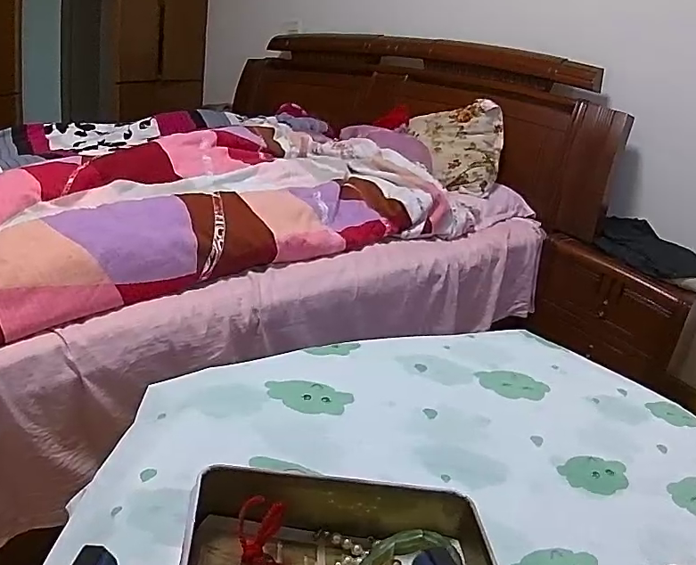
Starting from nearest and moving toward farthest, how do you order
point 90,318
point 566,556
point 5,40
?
point 566,556, point 90,318, point 5,40

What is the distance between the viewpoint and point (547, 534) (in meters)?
0.316

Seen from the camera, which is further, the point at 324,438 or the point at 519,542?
the point at 324,438

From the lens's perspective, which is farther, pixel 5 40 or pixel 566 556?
pixel 5 40

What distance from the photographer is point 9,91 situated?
2447 mm

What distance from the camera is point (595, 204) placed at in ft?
5.656

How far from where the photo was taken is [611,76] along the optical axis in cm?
178.3

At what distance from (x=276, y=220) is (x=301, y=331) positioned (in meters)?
0.246

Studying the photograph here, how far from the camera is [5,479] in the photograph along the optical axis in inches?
25.98

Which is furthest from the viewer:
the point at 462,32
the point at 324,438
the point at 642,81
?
the point at 462,32

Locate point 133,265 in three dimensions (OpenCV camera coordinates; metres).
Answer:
(-0.350, -0.038, 0.862)

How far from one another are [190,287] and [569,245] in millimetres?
1251

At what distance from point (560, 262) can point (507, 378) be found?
1.332 metres

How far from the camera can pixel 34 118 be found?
3346 millimetres

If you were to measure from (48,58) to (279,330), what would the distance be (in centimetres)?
347.5

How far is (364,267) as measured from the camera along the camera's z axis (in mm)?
1209

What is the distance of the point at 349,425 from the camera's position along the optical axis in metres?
0.388

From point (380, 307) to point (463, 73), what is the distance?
131.6cm

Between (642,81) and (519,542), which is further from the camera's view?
(642,81)

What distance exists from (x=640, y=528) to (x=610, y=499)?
0.034m

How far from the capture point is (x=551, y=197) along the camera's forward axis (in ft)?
5.926

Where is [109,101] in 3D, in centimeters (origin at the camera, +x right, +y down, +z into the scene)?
(-138.1, -118.0, 302.0)

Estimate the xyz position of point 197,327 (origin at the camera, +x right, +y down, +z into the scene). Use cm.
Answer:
(-25.0, 7.2, 89.0)
